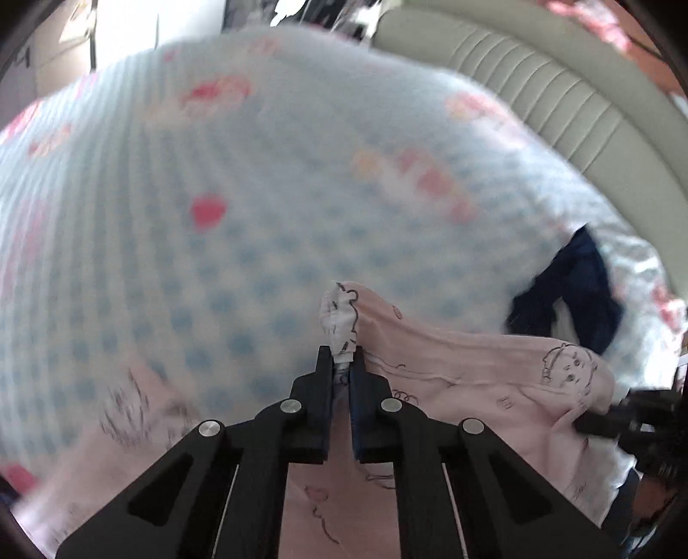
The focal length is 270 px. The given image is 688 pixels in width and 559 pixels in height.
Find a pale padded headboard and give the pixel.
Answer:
(538, 82)

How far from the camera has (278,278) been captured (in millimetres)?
163

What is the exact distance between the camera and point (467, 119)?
352 mm

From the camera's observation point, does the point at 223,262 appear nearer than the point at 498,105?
Yes

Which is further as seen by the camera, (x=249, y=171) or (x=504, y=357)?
(x=249, y=171)

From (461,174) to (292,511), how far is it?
37.1cm

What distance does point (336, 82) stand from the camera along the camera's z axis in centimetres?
37.5

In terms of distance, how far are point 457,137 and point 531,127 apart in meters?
0.387

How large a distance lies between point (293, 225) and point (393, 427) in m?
0.154

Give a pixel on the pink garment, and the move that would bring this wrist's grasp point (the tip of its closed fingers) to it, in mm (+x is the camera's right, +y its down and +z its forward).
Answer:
(482,370), offset (88, 17, 9)

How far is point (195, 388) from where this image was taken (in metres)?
0.116

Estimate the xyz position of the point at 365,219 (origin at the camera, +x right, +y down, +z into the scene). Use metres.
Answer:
(0.022, -0.053, 0.211)

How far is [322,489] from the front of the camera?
0.320 ft

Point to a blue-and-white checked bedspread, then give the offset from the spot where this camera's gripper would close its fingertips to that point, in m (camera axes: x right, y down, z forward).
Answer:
(241,207), offset (-0.075, -0.095, 0.058)

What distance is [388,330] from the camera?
5.43 inches

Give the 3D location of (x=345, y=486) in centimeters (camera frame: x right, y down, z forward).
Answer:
(0.3, 9.6, 10.0)

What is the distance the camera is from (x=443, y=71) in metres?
0.443

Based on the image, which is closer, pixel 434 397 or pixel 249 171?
pixel 434 397

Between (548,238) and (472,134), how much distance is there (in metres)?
0.203

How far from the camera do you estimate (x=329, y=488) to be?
98 mm
